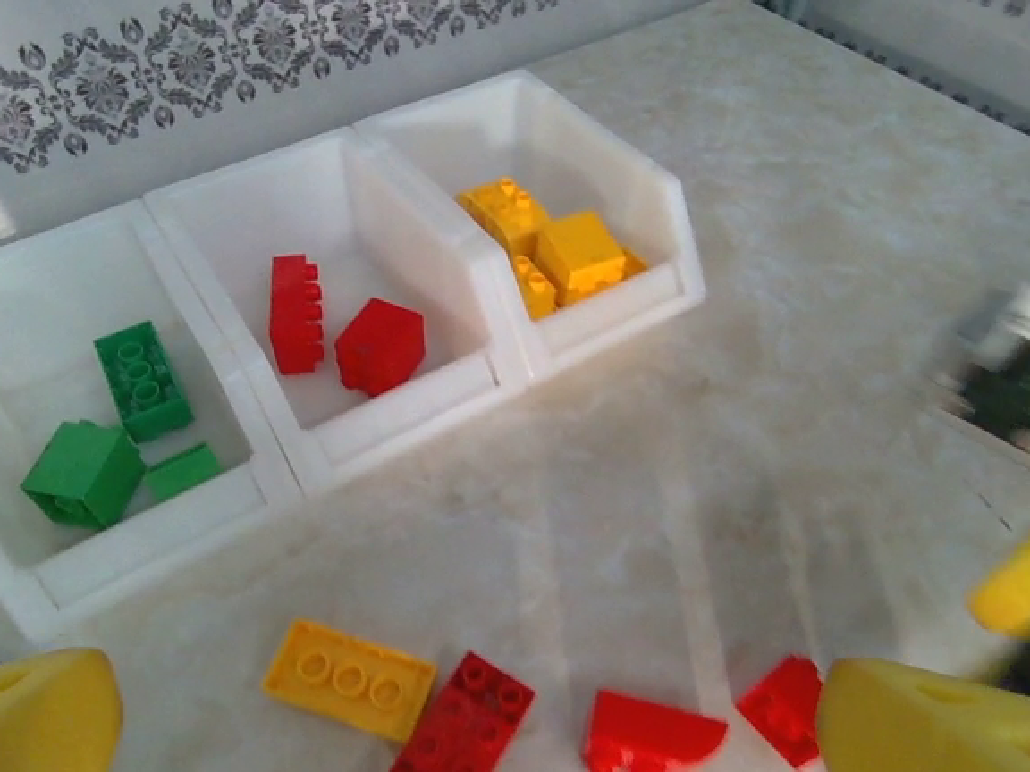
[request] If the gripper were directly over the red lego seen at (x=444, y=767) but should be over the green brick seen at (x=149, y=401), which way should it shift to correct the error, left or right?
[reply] left
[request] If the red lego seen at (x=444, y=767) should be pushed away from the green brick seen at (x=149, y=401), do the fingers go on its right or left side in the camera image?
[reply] left
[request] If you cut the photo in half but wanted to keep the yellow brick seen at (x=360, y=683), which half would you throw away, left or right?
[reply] right
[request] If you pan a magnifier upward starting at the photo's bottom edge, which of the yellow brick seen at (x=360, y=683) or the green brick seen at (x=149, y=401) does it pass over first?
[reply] the yellow brick
